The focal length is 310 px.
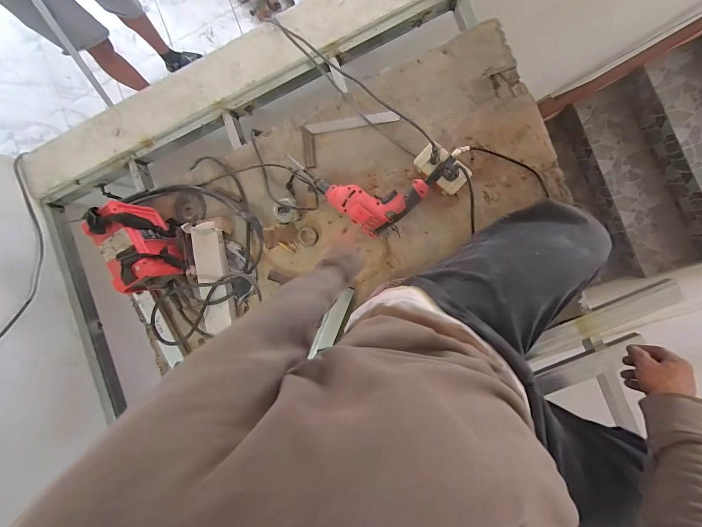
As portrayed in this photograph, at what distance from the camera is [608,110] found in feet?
5.999

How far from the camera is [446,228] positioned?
73.4 cm

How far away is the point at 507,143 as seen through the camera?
0.702m

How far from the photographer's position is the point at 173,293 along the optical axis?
78.1 centimetres

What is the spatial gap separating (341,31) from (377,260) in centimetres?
57.6

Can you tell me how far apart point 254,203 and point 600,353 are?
894mm

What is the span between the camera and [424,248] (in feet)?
2.421

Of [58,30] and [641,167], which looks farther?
[641,167]

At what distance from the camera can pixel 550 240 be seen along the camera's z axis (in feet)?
1.580

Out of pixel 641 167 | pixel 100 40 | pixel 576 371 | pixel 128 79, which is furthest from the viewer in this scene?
pixel 641 167

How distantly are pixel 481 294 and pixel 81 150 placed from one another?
1.124 meters

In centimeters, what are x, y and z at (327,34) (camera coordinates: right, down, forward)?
(-5.9, -56.9, 76.2)

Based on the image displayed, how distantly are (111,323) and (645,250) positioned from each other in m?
2.551

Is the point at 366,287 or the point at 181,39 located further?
the point at 181,39

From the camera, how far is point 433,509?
135mm

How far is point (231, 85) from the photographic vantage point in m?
0.818

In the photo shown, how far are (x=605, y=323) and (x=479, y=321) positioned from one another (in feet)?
1.430

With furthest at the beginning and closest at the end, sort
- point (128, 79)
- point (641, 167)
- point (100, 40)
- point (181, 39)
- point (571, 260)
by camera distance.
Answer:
point (641, 167) > point (181, 39) > point (128, 79) > point (100, 40) > point (571, 260)

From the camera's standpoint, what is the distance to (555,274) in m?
0.489

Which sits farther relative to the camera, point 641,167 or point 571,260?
point 641,167

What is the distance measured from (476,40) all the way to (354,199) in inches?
17.89

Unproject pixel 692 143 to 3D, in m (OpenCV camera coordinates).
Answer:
(1.775, -0.626, 1.594)

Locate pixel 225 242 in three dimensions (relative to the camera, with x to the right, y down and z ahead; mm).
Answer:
(-324, -54, 792)
